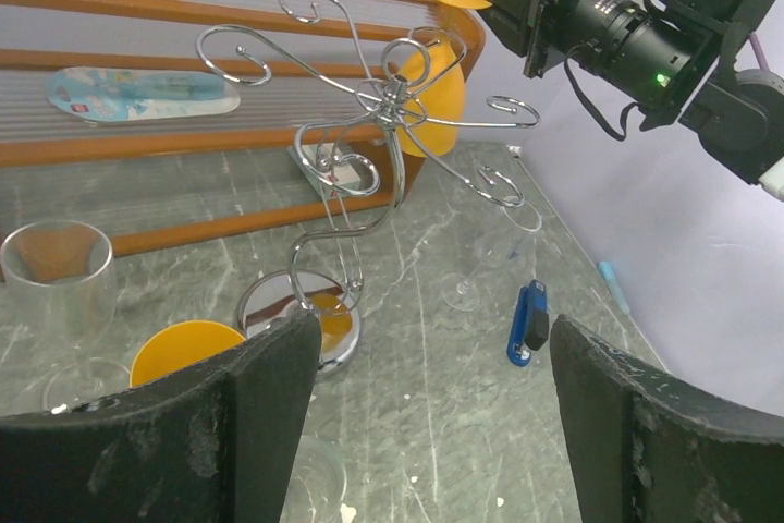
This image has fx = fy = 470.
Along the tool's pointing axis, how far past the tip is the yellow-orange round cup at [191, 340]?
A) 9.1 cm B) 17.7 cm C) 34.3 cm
A)

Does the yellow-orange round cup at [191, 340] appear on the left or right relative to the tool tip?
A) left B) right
A)

